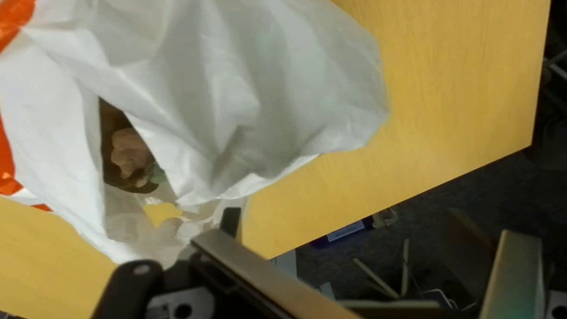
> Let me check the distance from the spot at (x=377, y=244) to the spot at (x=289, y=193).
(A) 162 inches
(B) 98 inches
(B)
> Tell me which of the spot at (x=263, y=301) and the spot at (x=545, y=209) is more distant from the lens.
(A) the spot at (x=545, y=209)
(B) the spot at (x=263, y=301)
(A)
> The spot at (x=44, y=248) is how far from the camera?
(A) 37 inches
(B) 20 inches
(B)
